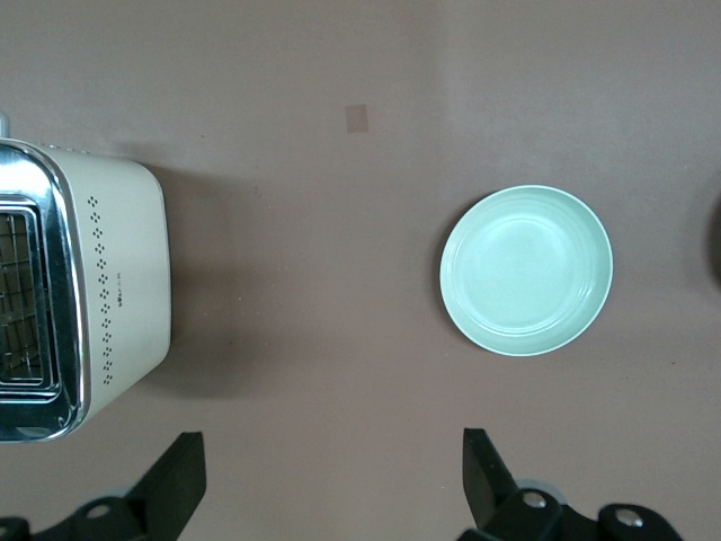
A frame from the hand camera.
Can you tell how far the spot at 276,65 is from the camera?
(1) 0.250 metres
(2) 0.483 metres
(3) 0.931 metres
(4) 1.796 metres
(2) 0.483 metres
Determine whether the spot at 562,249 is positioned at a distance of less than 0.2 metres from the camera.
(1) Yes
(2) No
(2) No
